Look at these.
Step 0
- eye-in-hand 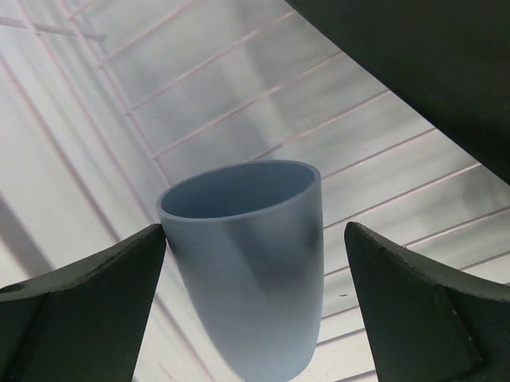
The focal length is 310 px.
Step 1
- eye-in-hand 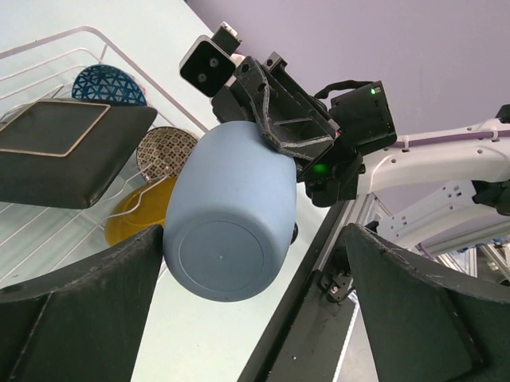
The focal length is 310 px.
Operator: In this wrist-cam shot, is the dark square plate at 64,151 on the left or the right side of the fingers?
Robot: left
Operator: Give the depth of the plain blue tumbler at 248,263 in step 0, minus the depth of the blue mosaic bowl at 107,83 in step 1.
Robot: -32.6 cm
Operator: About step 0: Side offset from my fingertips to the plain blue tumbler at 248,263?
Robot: 0.2 cm left
